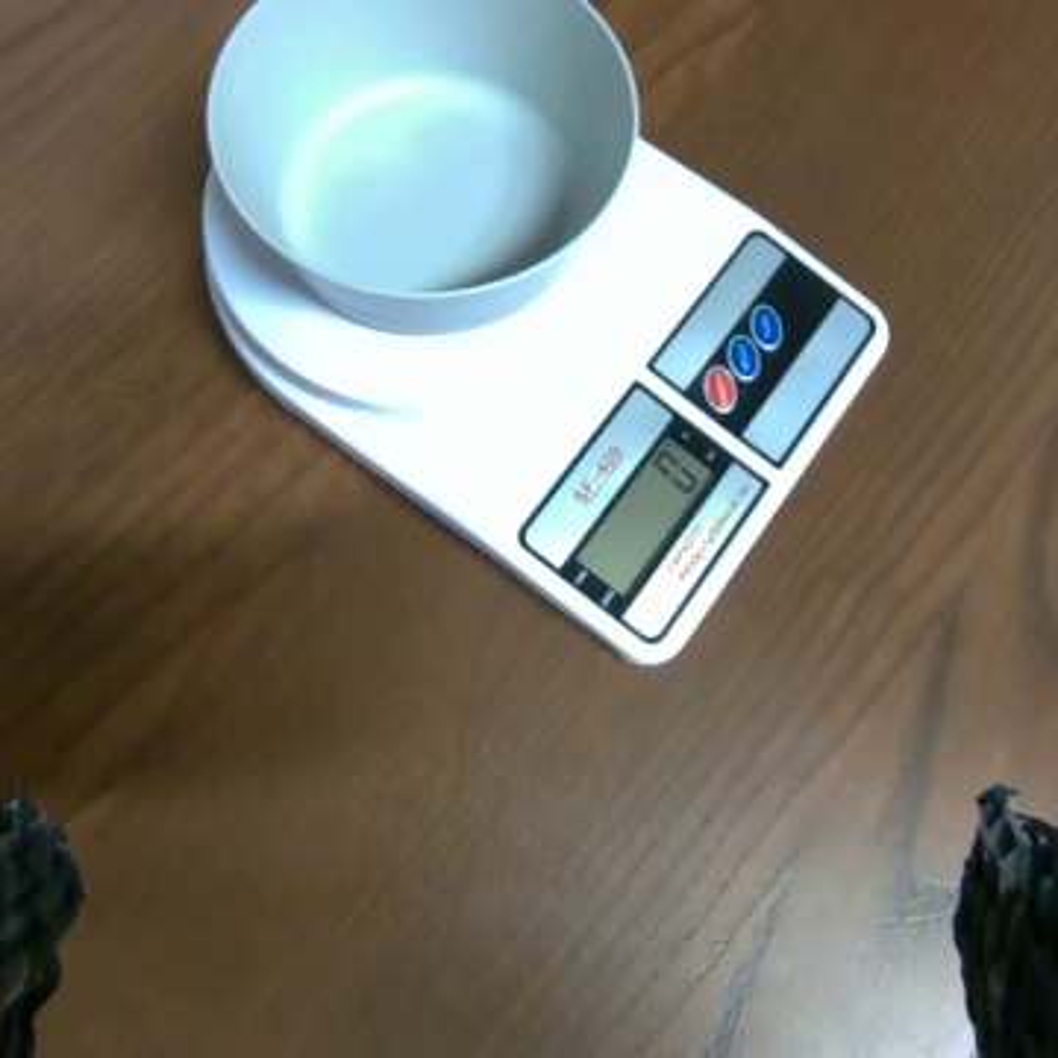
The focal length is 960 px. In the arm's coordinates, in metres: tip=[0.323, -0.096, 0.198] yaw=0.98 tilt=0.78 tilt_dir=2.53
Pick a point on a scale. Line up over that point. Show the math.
Scale: pixel (598, 430)
Where the gripper would land: (497, 850)
Error right in the image ≈ 0.029 m
Error up in the image ≈ 0.129 m
Image right, in the arm's axes = (cos(yaw), sin(yaw)) = (cos(0.98), sin(0.98)) = (0.557, 0.830)
Image up, in the arm's axes = (-sin(yaw), cos(yaw)) = (-0.830, 0.557)
Move = error right * image right + error up * image up = 0.029 * (0.557, 0.830) + 0.129 * (-0.830, 0.557) = (-0.091, 0.096) m
Target = tip + move = (0.323, -0.096) + (-0.091, 0.096) = (0.232, 0.000) m
Length of the move = sqrt((-0.091)^2 + 0.096^2) = 0.132 m
Lined up to begin with (within 0.02 m)? 0.132 >= 0.02, so no
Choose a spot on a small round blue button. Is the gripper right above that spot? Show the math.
Small round blue button: pixel (768, 327)
Where the gripper would land: (497, 850)
Error right in the image ≈ 0.088 m
Error up in the image ≈ 0.170 m
Image right, in the arm's axes = (cos(yaw), sin(yaw)) = (cos(0.98), sin(0.98)) = (0.557, 0.830)
Image up, in the arm's axes = (-sin(yaw), cos(yaw)) = (-0.830, 0.557)
Move = error right * image right + error up * image up = 0.088 * (0.557, 0.830) + 0.170 * (-0.830, 0.557) = (-0.092, 0.168) m
Target = tip + move = (0.323, -0.096) + (-0.092, 0.168) = (0.231, 0.072) m
Length of the move = sqrt((-0.092)^2 + 0.168^2) = 0.192 m
Lined up (within 0.02 m)? 0.192 >= 0.02, so no
